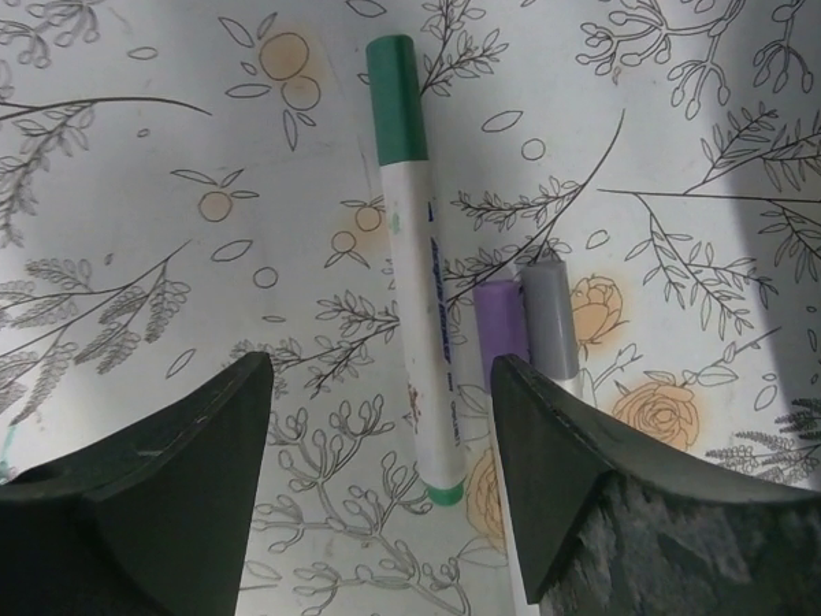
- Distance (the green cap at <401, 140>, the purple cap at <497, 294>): 4.7 cm
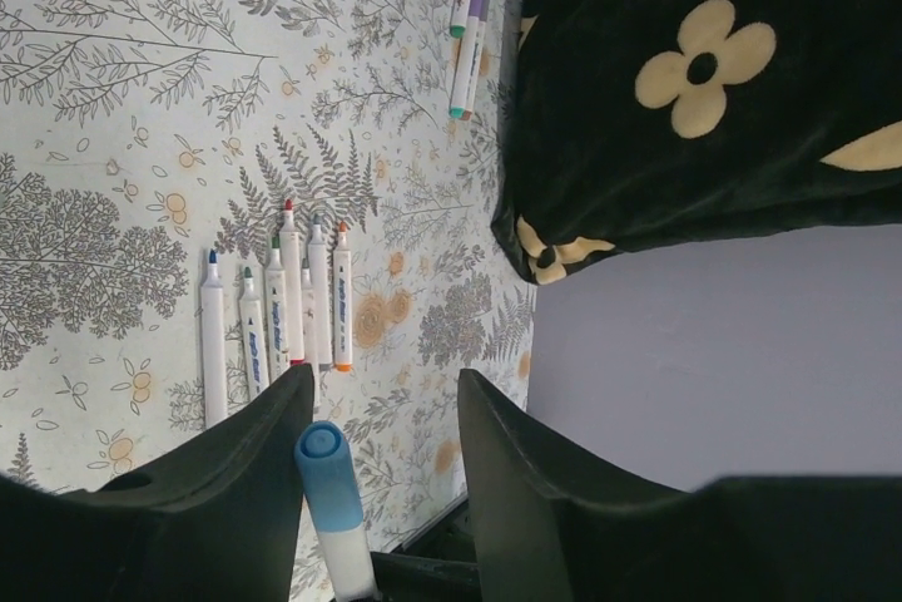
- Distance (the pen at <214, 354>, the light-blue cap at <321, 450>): 21.1 cm
